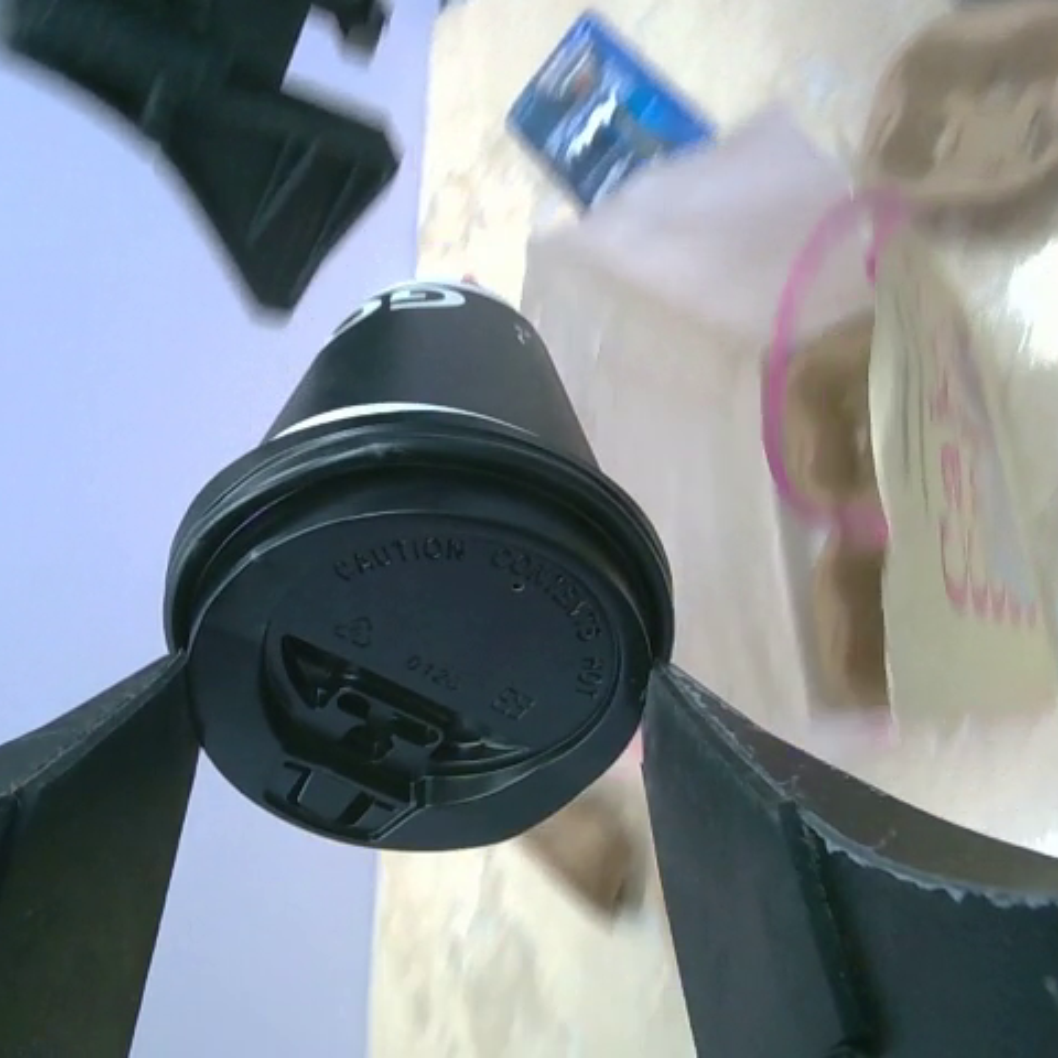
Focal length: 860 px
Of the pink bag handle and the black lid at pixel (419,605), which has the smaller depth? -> the black lid
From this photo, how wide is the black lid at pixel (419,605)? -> roughly 7.9cm
